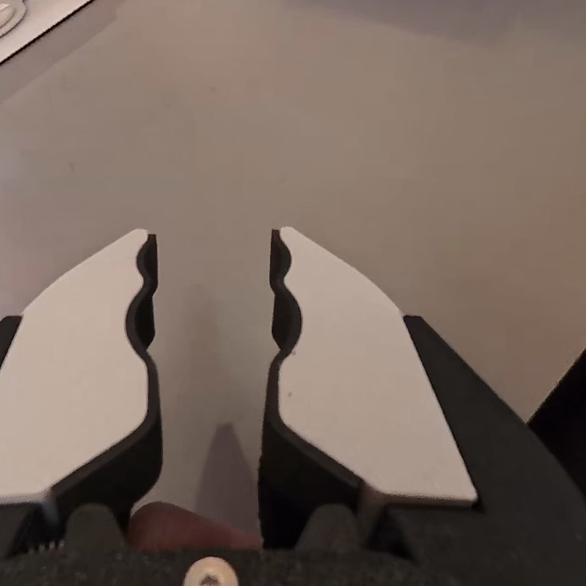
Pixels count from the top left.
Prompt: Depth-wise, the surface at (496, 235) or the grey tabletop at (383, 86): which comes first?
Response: The surface at (496, 235) is closest.

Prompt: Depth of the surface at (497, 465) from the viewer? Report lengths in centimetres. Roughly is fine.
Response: 7cm from the camera.

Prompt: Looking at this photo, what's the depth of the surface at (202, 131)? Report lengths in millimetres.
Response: The camera is 278mm from the surface at (202, 131).

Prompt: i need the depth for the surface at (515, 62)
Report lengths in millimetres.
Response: 261mm.

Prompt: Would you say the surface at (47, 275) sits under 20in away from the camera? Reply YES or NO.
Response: YES

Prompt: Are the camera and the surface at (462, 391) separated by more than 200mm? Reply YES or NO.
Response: NO

